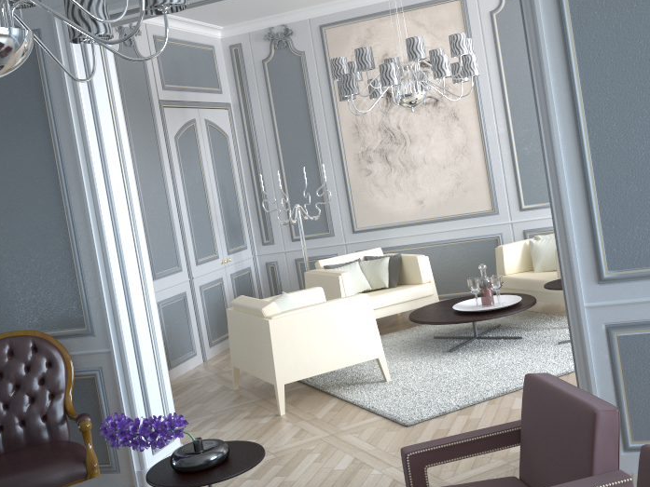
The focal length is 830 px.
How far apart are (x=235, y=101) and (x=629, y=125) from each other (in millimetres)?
4975

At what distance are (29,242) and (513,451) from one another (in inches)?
95.7

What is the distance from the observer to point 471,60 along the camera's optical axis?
5.34 meters

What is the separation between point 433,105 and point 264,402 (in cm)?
307

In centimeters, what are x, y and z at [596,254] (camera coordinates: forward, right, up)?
(310, 103, -4)

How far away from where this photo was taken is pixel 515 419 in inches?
157

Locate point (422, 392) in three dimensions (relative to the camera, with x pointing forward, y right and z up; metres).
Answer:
(4.67, 0.55, -0.84)

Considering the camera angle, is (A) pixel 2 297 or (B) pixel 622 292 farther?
(A) pixel 2 297

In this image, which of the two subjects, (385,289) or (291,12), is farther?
(291,12)

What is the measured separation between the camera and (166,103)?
21.1 ft

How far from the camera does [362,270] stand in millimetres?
6674

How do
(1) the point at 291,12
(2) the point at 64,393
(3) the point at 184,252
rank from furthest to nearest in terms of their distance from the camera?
(1) the point at 291,12, (3) the point at 184,252, (2) the point at 64,393

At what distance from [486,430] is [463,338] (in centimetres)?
329

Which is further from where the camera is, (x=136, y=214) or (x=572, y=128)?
(x=136, y=214)

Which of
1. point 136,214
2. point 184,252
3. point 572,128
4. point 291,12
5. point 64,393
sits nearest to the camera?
point 572,128

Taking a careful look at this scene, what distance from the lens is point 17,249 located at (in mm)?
4019

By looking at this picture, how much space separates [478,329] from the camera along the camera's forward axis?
6.01 metres

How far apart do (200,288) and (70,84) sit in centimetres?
303

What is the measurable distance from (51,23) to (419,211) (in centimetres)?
393

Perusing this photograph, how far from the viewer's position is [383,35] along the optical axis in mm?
6945

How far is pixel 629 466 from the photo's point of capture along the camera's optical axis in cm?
317

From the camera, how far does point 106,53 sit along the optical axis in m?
4.00

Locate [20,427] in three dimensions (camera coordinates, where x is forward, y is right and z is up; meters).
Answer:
(3.75, -1.35, -0.82)
